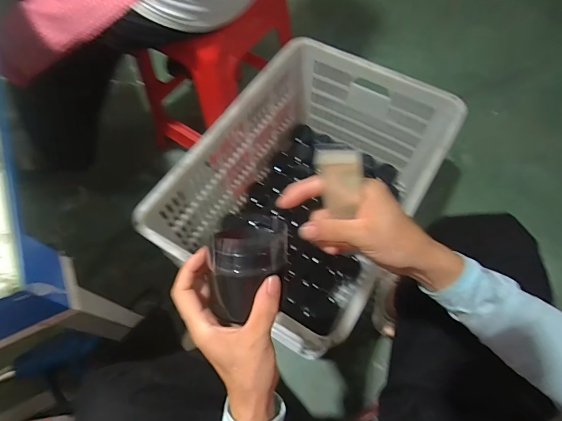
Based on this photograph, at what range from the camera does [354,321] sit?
0.523m

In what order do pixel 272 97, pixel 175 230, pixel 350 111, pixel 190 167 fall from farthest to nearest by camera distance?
pixel 350 111 → pixel 272 97 → pixel 175 230 → pixel 190 167

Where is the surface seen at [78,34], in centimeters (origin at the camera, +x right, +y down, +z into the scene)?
(-36.7, -32.0, 62.2)

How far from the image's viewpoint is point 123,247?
100.1 centimetres

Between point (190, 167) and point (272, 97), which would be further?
point (272, 97)

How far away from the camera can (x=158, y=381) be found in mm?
442

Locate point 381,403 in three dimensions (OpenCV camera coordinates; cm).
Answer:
(17.2, 33.1, 58.7)

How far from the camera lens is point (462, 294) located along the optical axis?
29.4cm

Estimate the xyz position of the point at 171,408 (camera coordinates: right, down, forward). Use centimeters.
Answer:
(-13.6, 24.6, 42.5)

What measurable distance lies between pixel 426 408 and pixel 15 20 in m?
1.018

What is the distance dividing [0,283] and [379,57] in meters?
1.686

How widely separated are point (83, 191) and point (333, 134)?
74.6 cm

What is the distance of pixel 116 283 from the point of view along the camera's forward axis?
37.10 inches

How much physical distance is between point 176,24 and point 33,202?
25.00 inches

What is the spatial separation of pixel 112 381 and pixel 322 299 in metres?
0.503

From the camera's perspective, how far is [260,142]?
92.5 centimetres

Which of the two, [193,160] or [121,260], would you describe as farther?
[121,260]

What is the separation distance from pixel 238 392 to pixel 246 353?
34 millimetres

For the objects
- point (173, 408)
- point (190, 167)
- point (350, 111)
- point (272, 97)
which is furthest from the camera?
point (350, 111)

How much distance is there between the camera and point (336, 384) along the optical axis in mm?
779

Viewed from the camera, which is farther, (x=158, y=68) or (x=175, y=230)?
(x=158, y=68)

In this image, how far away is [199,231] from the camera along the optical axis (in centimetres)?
85.4

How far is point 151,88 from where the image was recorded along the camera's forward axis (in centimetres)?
95.9
